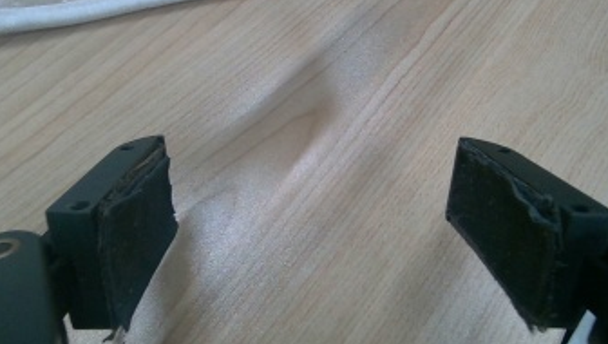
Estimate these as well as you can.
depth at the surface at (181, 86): 135 millimetres.
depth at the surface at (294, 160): 128 millimetres.
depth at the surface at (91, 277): 68 millimetres.
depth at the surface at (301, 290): 111 millimetres.
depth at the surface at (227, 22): 150 millimetres.
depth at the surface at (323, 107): 138 millimetres.
